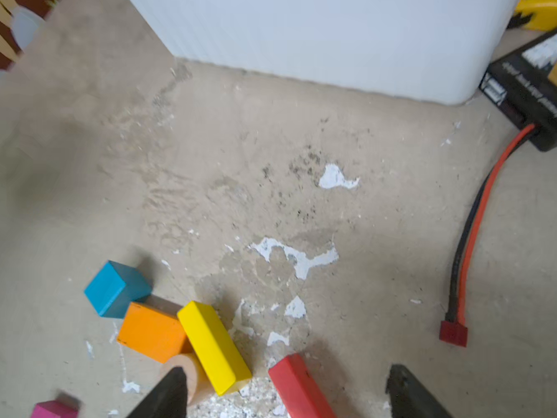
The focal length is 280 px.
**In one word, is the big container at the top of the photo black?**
White

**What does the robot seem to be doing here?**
Probably picking up toy blocks

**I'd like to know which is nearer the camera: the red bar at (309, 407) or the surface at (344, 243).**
the red bar at (309, 407)

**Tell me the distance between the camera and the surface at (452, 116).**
0.213 m

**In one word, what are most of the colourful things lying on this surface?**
Blocks

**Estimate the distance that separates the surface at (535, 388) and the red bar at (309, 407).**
0.120 m

